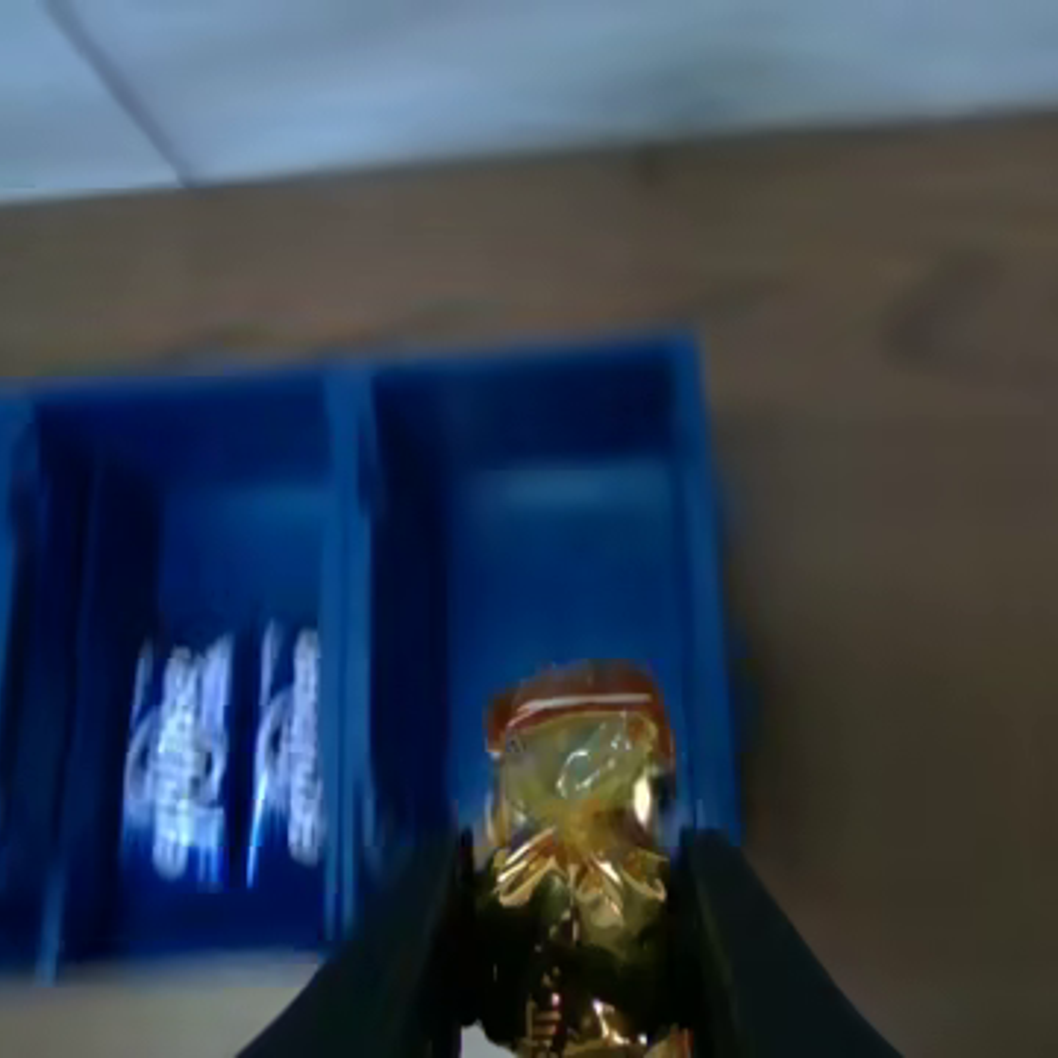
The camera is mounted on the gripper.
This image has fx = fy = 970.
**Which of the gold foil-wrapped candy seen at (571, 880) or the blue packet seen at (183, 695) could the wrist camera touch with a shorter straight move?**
the gold foil-wrapped candy

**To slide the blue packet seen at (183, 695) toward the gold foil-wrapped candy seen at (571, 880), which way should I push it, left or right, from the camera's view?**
right

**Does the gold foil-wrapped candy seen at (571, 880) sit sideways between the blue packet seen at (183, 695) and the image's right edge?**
yes

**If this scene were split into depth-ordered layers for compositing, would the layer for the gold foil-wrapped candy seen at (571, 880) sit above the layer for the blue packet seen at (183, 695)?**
yes

